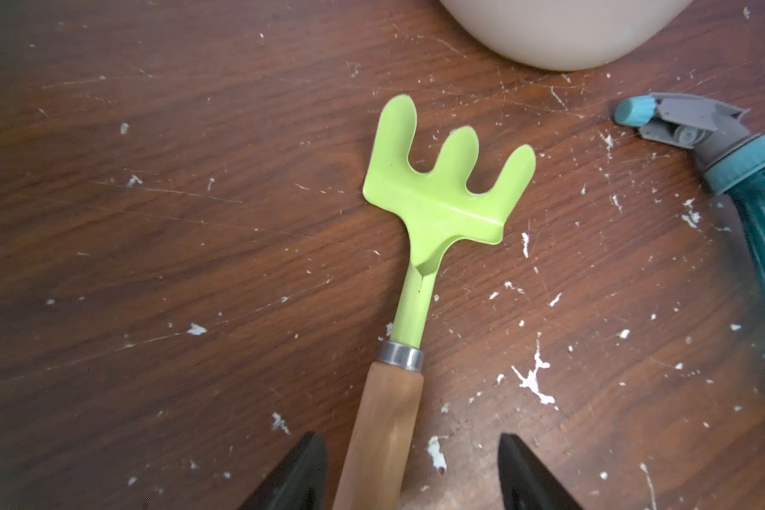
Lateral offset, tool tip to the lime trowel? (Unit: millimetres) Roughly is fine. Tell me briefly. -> Estimate: 17 mm to the right.
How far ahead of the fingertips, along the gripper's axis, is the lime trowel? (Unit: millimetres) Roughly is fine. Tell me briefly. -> About 72 mm, forward only.
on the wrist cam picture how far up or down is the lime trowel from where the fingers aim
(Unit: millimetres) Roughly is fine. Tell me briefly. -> About 50 mm up.
